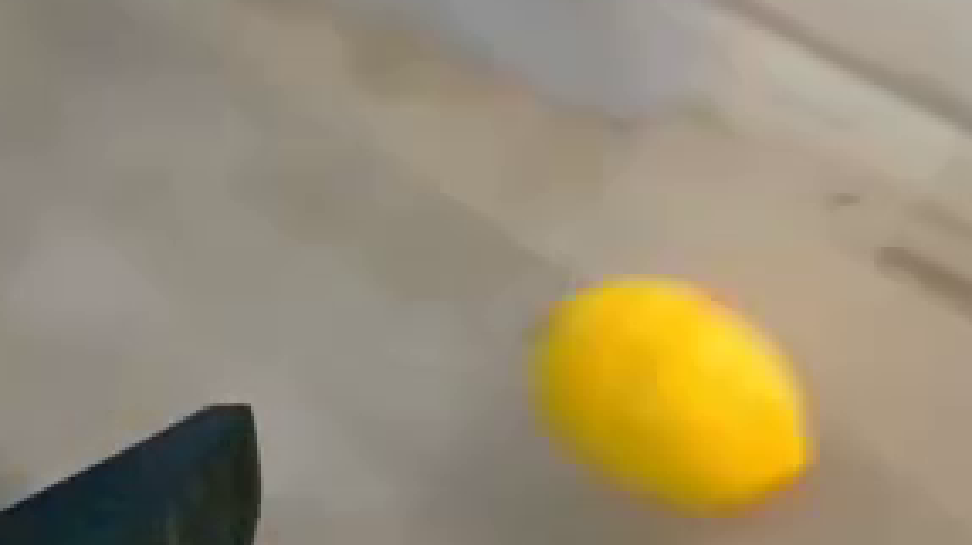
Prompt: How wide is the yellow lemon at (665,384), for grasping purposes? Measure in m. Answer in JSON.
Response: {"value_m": 0.046}

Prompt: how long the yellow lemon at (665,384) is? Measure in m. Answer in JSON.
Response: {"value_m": 0.067}

